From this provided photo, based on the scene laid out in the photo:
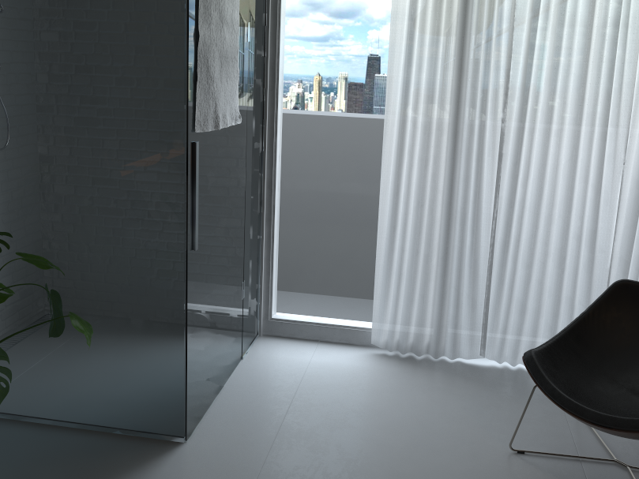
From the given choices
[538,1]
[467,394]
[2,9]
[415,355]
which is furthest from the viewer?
[415,355]

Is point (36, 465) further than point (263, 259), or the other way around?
point (263, 259)

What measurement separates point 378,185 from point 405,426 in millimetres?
1325

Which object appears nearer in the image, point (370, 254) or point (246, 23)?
point (246, 23)

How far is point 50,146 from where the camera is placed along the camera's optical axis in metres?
2.78

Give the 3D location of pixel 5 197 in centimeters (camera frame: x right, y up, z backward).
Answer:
(-129, 17, -287)

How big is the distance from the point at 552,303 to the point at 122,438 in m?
2.25

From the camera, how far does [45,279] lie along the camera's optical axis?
2.94m

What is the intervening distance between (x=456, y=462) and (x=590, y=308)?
36.9 inches

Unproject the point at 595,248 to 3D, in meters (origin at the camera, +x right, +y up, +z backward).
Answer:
(1.44, -0.04, -3.62)

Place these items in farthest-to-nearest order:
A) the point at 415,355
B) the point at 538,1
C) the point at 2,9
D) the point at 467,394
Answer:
the point at 415,355 > the point at 467,394 > the point at 538,1 > the point at 2,9

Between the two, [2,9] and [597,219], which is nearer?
[2,9]

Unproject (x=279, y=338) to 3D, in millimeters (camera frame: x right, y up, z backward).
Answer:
(-234, -578, -4105)

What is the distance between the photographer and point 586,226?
143 inches

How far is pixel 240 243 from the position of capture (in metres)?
3.57

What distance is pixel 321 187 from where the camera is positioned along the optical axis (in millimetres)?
3923

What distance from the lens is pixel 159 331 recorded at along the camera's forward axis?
290 centimetres

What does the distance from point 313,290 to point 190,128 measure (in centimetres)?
164

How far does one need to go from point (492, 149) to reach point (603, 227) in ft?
2.31

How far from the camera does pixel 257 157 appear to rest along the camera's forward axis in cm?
376

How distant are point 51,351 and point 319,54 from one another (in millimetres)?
2003

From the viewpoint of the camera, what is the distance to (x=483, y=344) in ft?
12.6

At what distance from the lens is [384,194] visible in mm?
3746
